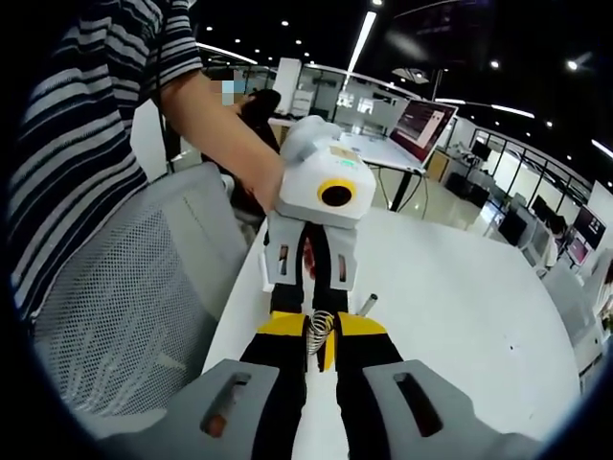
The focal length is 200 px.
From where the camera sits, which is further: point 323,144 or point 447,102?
point 447,102

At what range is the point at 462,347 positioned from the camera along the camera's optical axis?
24.6cm

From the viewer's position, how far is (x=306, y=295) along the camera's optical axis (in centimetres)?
30.5

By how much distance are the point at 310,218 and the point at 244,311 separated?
17.9 centimetres

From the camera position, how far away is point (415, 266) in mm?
416

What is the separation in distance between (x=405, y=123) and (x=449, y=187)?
453.7cm

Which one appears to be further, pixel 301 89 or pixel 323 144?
pixel 301 89

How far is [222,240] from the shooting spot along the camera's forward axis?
294 millimetres

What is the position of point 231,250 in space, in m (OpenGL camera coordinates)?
(-0.138, -0.039, -0.314)

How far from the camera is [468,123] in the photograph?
12.892 feet

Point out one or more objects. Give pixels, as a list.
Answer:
- spring [319, 335]
- mesh chair [143, 287]

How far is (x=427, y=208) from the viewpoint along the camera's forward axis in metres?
2.91

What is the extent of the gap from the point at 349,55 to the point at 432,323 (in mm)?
5906

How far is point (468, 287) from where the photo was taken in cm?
38.2

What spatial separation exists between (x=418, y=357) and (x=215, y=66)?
6890 mm

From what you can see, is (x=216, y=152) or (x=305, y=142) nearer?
(x=305, y=142)

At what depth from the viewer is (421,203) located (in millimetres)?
3031

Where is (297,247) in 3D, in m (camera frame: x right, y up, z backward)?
(-0.015, -0.017, -0.167)
